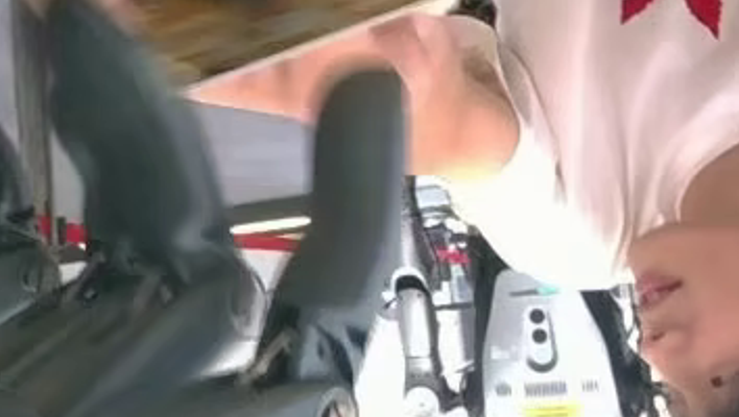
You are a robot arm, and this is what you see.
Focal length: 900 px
Looking at pixel (729, 119) and pixel (416, 349), the camera sits closer to pixel (729, 119).
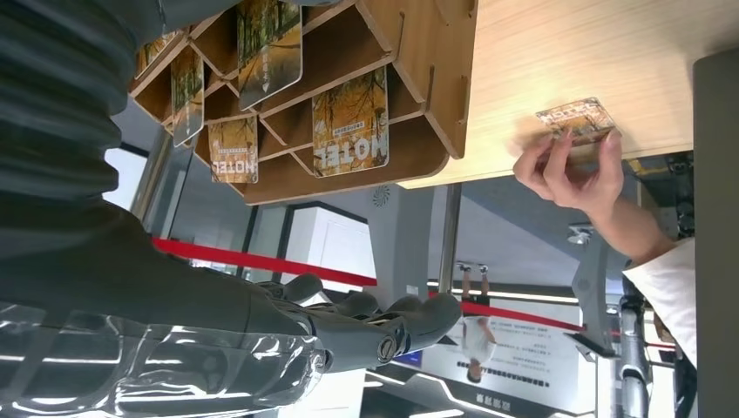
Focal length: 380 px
Looking at pixel (373, 101) and pixel (676, 30), the camera sits closer to pixel (373, 101).
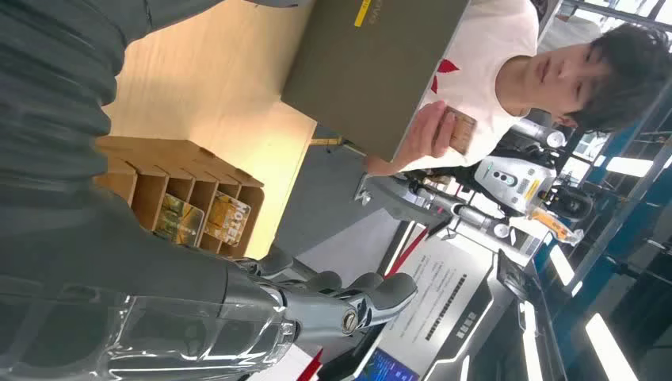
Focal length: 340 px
Looking at pixel (383, 97) and pixel (532, 124), the camera sits closer to pixel (383, 97).
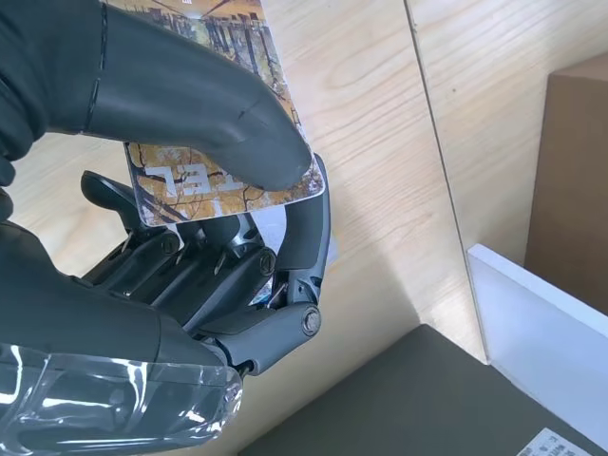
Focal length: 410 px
Looking at pixel (378, 351) and pixel (366, 183), the camera sits closer to pixel (366, 183).
